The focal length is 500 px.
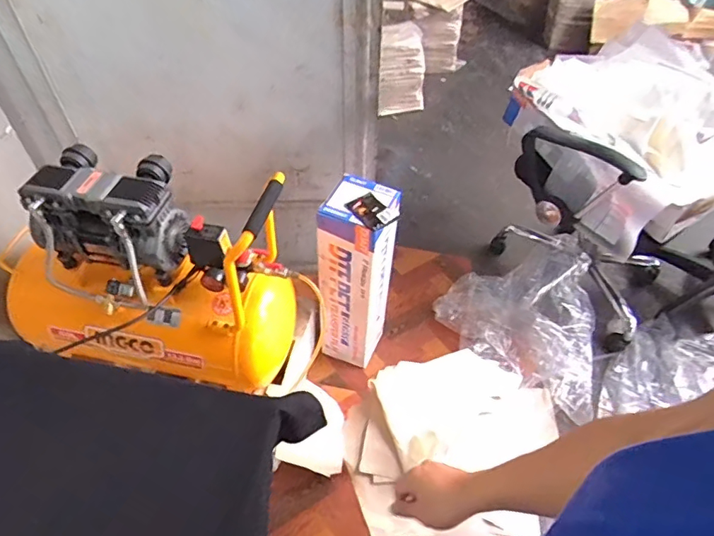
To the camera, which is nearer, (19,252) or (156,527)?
(156,527)

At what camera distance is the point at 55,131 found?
1.317m

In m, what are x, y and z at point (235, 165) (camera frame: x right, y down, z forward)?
(-0.349, -0.292, 1.427)

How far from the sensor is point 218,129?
1.339 metres

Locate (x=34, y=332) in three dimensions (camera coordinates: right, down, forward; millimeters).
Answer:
(-793, 159, 1226)

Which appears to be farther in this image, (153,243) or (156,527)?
(153,243)

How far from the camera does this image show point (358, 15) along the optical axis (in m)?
1.097

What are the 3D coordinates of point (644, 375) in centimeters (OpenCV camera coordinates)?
(97.9, 36.5, 169.8)

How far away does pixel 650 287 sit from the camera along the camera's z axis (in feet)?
6.304

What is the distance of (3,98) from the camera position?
1.244m

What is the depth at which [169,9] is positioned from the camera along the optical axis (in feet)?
3.607

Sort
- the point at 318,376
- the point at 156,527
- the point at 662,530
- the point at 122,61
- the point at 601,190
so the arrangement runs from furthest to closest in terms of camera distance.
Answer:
1. the point at 318,376
2. the point at 601,190
3. the point at 122,61
4. the point at 156,527
5. the point at 662,530

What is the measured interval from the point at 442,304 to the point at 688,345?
35.06 inches

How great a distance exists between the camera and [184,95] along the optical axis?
1263 mm

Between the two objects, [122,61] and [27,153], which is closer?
[122,61]

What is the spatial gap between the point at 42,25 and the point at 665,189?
153.9 centimetres

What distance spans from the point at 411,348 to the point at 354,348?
0.252m

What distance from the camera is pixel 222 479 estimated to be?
23.19 inches

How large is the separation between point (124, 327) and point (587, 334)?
143.6cm

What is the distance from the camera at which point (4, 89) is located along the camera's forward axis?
122.1cm

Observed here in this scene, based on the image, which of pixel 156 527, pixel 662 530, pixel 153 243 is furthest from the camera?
pixel 153 243

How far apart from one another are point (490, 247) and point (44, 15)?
1.679m

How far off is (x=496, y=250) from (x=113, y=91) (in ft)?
5.021
